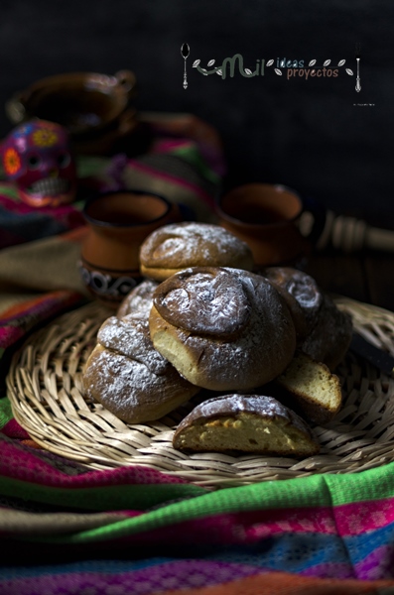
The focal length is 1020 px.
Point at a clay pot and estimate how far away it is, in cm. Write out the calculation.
Pixel: (80, 106)
Edges: (7, 101), (135, 111)
Size in pixels = √((135 - 7)² + (111 - 101)²) = 128 px
Actual size ≈ 13.8 cm
Depth = focal length · actual size / size in pixels = 1020 · 13.8 / 128 = 110.0 cm
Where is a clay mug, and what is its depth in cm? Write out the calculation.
Pixel: (119, 239)
Edges: (94, 296), (143, 190)
Size in pixels = √((143 - 94)² + (296 - 190)²) = 117 px
Actual size ≈ 9.9 cm
Depth = focal length · actual size / size in pixels = 1020 · 9.9 / 117 = 86.3 cm
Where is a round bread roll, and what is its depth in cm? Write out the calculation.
Pixel: (245, 427)
Edges: (180, 423), (311, 431)
Size in pixels = √((311 - 180)² + (431 - 423)²) = 131 px
Actual size ≈ 9.2 cm
Depth = focal length · actual size / size in pixels = 1020 · 9.2 / 131 = 71.6 cm
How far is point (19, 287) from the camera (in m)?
0.92
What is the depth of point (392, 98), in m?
1.11
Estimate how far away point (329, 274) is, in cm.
101.5
